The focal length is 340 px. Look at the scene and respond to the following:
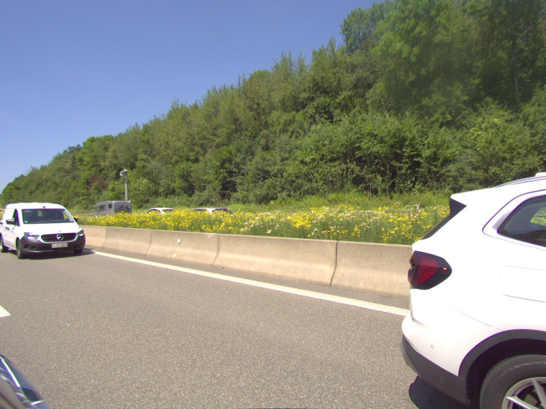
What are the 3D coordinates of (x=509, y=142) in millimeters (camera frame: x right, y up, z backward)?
(17720, 4526, -25097)

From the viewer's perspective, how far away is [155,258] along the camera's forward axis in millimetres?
10317

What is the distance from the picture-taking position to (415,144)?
31.8m

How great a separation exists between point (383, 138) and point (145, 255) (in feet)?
93.8

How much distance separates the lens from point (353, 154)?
36863mm

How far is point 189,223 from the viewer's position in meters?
10.9

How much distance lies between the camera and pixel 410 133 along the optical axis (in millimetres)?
32663

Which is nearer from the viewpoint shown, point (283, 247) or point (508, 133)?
point (283, 247)

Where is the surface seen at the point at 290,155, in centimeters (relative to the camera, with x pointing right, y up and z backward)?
(223, 616, -4396)

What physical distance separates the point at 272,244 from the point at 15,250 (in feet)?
31.2

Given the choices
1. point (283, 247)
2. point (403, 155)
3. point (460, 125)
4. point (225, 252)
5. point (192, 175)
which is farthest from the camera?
point (192, 175)

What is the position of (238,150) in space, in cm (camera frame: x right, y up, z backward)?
(-533, 812, -5268)

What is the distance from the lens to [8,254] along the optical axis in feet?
41.5

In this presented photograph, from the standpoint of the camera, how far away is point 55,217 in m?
13.3

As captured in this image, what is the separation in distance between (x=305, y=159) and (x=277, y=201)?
609cm

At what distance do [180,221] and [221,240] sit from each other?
3136 mm

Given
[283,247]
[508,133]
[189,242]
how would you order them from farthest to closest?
1. [508,133]
2. [189,242]
3. [283,247]

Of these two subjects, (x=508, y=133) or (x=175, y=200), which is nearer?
(x=508, y=133)

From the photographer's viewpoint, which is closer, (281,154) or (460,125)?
(460,125)

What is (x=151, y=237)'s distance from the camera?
10.9m

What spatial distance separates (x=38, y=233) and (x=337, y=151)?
29051mm

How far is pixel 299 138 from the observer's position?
49.8 meters

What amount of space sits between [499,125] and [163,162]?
63966 millimetres
